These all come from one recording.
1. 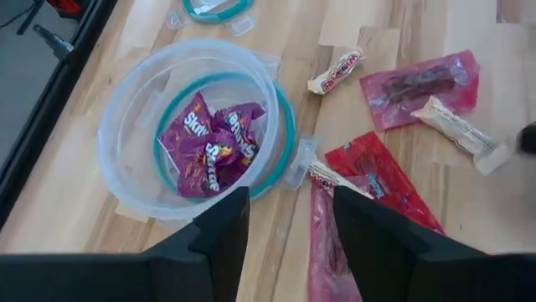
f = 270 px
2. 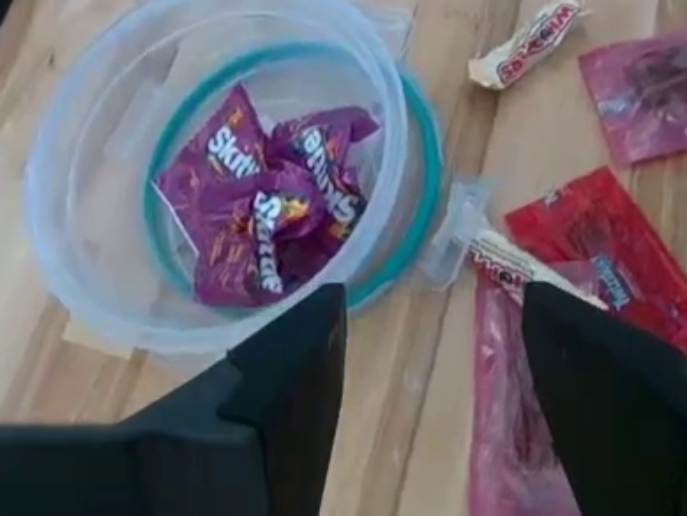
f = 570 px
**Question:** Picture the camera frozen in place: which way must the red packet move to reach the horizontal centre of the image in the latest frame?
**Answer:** left

